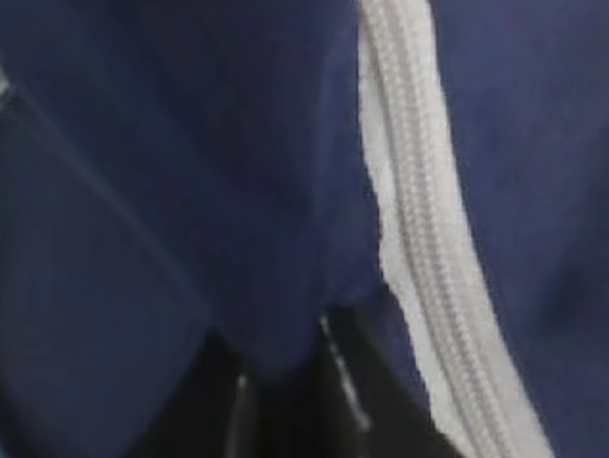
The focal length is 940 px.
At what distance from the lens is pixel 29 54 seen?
10.9 centimetres

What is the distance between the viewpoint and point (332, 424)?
9.5cm

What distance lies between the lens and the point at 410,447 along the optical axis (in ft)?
0.284

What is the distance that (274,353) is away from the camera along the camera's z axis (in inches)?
4.28

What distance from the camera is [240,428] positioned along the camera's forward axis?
0.091m

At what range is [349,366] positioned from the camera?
10.0 centimetres
